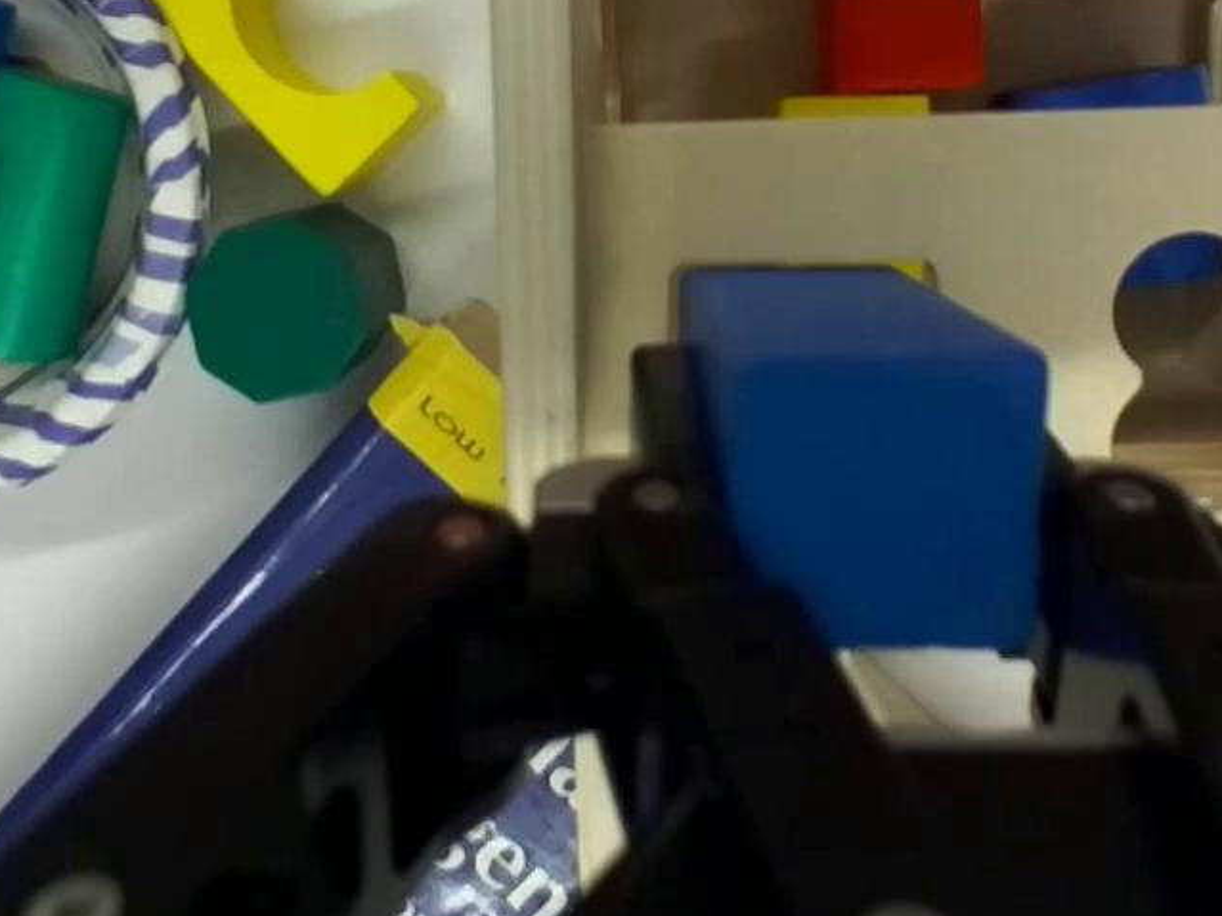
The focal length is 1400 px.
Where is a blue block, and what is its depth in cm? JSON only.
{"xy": [880, 454], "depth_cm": 13.3}
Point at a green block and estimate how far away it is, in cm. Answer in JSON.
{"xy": [295, 299], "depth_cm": 28.1}
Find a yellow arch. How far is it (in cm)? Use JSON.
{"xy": [249, 54], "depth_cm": 28.4}
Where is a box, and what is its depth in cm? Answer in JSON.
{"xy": [532, 12], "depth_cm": 17.0}
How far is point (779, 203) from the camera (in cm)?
18.2
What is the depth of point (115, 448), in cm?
33.7
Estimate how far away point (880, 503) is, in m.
0.13
